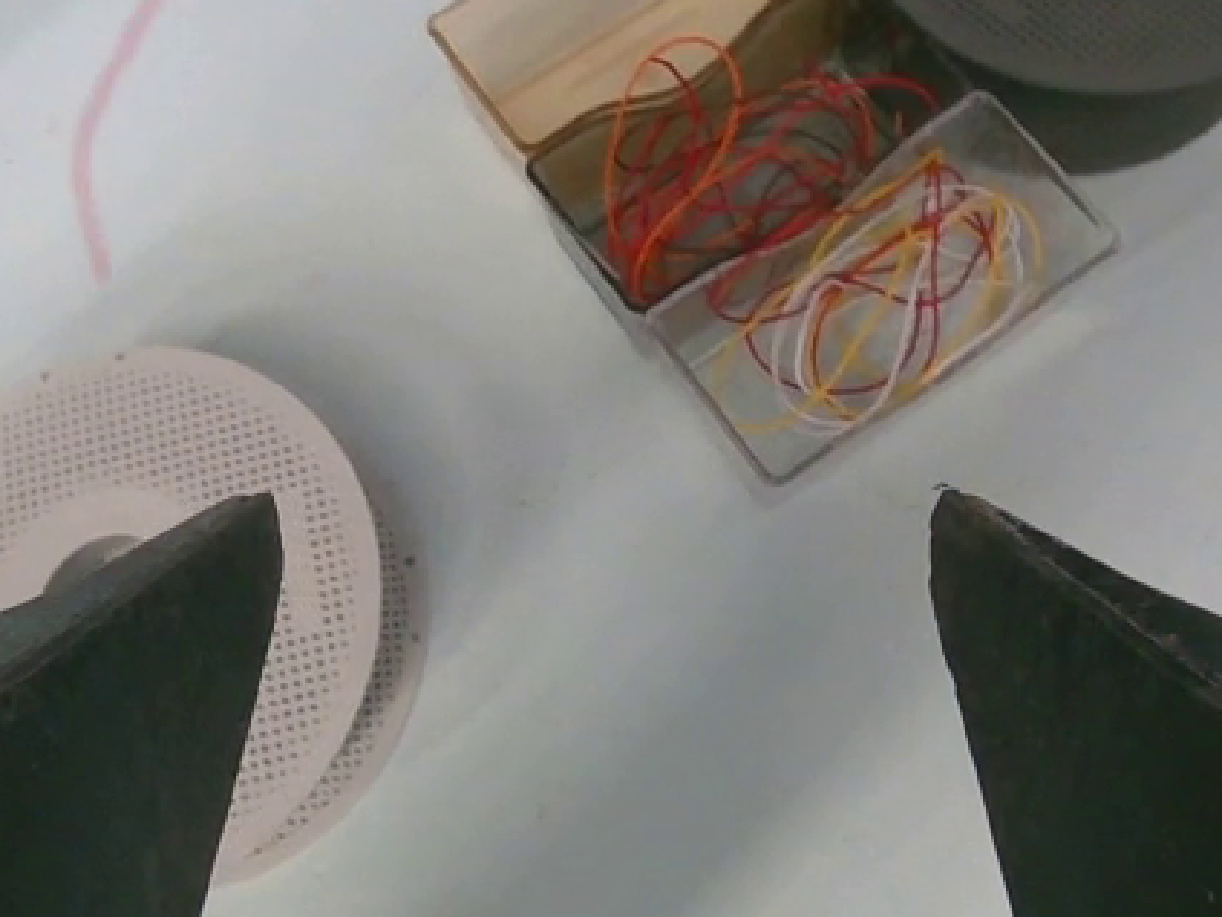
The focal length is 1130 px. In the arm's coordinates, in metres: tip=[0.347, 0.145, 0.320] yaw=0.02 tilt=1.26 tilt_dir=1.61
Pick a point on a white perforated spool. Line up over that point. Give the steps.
White perforated spool: at (108, 448)
Spot straight below the gripper: (664, 723)
Offset right in the image ≈ -0.202 m
Offset up in the image ≈ 0.094 m
Image right, in the arm's axes = (cos(yaw), sin(yaw)) = (cos(0.02), sin(0.02)) = (1.000, 0.020)
Image up, in the arm's axes = (-sin(yaw), cos(yaw)) = (-0.020, 1.000)
Move = offset right × image right + offset up × image up = -0.202 × (1.000, 0.020) + 0.094 × (-0.020, 1.000) = (-0.204, 0.090) m
New position = tip + move = (0.347, 0.145) + (-0.204, 0.090) = (0.143, 0.235) m
Distance to move = √((-0.204)² + 0.090²) = 0.223 m
Lined up to begin with (within 0.02 m)? 0.223 ≥ 0.02, so no
